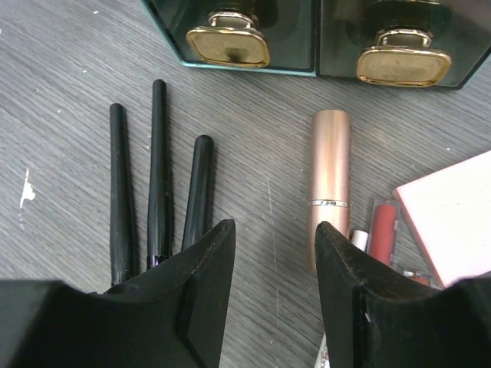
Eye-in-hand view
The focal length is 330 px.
For the pink palette, the stationary target, which direction must the gold knob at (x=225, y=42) be moved horizontally in the image? -> right
Which direction in the image, down or up, should the gold knob be moved toward the pink palette? -> down
